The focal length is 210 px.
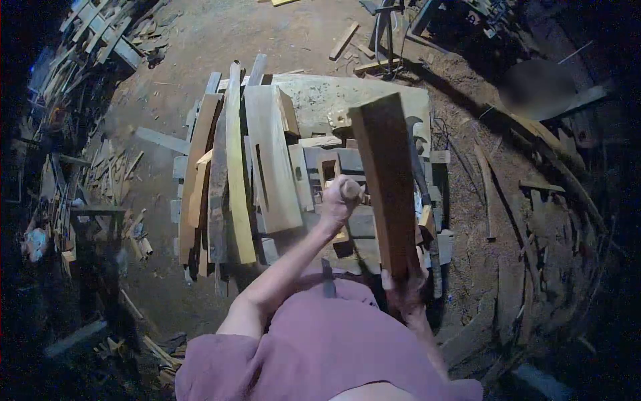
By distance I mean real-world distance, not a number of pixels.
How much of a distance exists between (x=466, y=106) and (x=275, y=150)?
1.810 m

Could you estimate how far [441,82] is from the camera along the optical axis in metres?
1.364

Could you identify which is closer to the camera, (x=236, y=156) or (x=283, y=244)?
(x=236, y=156)

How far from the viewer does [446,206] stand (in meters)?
1.337

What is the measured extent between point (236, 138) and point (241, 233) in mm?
269

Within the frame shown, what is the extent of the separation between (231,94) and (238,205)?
34.8cm

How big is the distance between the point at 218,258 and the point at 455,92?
6.885ft

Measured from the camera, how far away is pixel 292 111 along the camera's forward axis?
64.0 cm

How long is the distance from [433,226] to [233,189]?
2.014 ft

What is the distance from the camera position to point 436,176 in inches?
52.95

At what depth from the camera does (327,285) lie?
1.282 ft

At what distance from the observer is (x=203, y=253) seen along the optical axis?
0.542 m

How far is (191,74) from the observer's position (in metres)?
1.305

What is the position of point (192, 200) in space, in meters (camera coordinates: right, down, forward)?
(-0.365, -0.003, 0.502)

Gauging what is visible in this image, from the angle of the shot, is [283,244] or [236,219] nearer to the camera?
[236,219]

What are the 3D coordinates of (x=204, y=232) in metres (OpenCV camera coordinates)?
(-0.344, 0.093, 0.534)

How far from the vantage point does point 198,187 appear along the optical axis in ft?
1.648

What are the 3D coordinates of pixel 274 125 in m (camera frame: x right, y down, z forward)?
(-0.133, -0.219, 0.557)

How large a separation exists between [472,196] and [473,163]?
10.91 inches

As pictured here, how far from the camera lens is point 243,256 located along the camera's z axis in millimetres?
524
